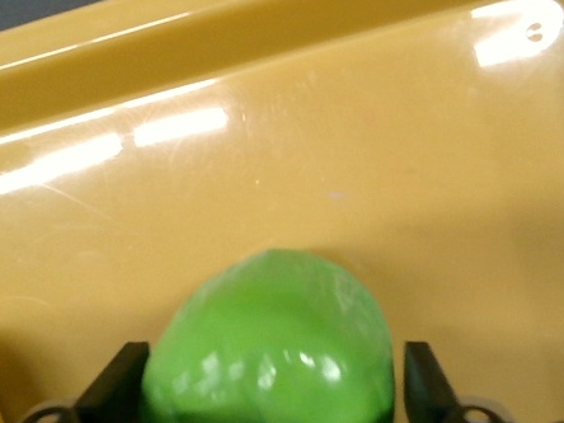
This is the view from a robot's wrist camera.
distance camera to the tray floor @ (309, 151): 0.17 m
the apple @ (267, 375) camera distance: 0.12 m
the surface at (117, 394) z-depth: 0.13 m
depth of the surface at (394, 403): 0.13 m
